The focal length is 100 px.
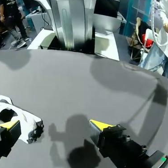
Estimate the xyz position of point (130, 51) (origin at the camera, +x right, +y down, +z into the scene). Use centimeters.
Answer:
(99.2, -64.4, 168.0)

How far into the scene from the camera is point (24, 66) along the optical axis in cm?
35.5

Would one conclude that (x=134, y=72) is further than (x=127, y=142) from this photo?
Yes

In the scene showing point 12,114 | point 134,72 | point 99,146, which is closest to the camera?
point 99,146

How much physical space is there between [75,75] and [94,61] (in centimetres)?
10.5

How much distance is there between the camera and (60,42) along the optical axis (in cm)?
76.6

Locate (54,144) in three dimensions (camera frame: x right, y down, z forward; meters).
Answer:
(-0.074, 0.174, 0.222)

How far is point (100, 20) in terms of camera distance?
84.5 centimetres

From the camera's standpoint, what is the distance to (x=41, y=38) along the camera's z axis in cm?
81.8

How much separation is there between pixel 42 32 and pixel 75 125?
3.459ft

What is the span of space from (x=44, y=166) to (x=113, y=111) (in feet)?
0.89

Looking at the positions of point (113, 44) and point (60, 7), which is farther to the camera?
point (113, 44)

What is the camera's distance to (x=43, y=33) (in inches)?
34.51

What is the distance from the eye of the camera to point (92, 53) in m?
0.77

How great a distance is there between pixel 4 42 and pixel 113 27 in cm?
262.6

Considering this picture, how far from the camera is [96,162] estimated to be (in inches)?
8.04

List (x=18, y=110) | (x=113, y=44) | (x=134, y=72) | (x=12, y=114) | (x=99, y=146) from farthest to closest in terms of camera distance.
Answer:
(x=113, y=44), (x=134, y=72), (x=12, y=114), (x=18, y=110), (x=99, y=146)

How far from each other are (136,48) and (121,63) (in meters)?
1.65

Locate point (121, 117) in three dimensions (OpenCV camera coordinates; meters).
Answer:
(0.127, 0.103, 0.281)

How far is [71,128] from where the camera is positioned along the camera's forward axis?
252 mm

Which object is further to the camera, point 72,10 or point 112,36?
point 112,36

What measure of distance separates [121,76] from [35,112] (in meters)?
0.34

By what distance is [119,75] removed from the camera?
0.36 metres
